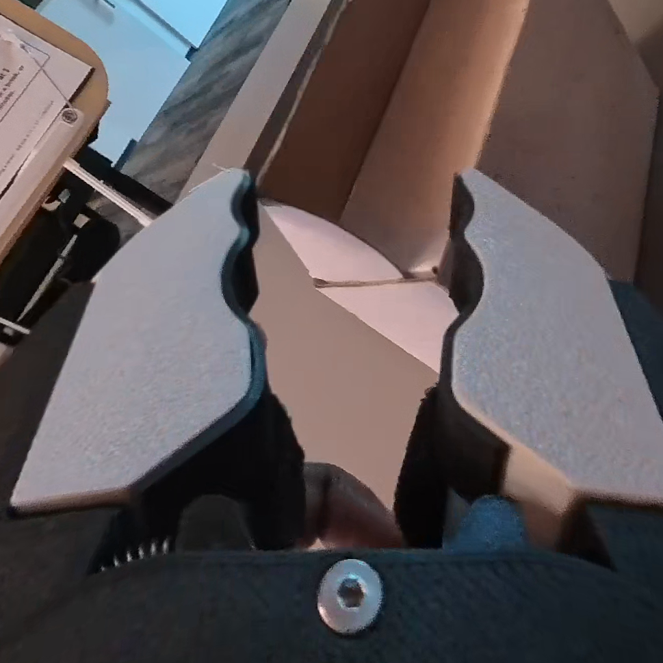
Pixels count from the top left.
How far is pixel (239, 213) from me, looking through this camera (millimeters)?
109 mm.
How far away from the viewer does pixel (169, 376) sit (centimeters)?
7.9 cm.
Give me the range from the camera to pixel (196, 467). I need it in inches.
2.8 in.
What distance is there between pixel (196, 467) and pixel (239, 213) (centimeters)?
5.5 cm.
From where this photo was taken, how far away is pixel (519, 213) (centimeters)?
10.4 cm.
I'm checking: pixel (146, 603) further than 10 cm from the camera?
No.
